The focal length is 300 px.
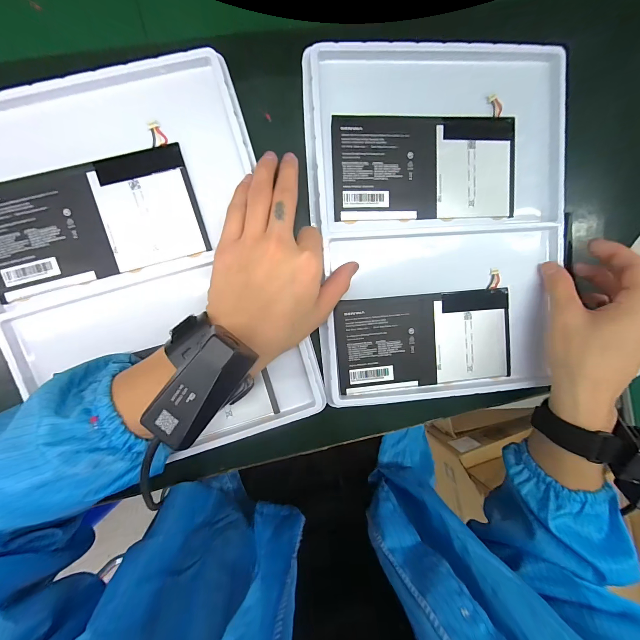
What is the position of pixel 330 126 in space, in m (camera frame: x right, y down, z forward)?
(0.010, -0.174, 0.271)

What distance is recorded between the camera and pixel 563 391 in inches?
10.40

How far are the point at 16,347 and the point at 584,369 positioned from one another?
0.47 meters

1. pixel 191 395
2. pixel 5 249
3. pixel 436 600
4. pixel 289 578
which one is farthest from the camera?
pixel 5 249

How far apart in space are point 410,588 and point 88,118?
0.42m

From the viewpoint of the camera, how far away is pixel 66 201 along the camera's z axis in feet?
0.81

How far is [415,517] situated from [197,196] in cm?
35.7

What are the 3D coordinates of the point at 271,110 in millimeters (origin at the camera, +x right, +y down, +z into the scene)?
(-44, -190, 274)

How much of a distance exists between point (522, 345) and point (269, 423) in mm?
263

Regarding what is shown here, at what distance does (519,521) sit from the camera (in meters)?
0.29

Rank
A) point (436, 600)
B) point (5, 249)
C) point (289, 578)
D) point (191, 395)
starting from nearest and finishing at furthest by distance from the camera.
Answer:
point (191, 395) → point (436, 600) → point (289, 578) → point (5, 249)

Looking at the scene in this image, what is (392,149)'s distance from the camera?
0.909 feet

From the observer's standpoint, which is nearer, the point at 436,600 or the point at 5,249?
the point at 436,600

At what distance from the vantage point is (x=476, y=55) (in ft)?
0.89

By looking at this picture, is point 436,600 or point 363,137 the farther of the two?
point 363,137

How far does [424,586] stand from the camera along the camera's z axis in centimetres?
20.4

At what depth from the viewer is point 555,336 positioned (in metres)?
0.27

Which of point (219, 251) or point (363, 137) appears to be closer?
point (219, 251)

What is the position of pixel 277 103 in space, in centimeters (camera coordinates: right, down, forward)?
(-3.8, -19.8, 27.5)

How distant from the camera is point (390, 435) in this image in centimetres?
40.0

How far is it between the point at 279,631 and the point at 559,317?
31.8 cm

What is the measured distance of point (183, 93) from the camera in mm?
248

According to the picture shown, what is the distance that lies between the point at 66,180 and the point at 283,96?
0.646ft
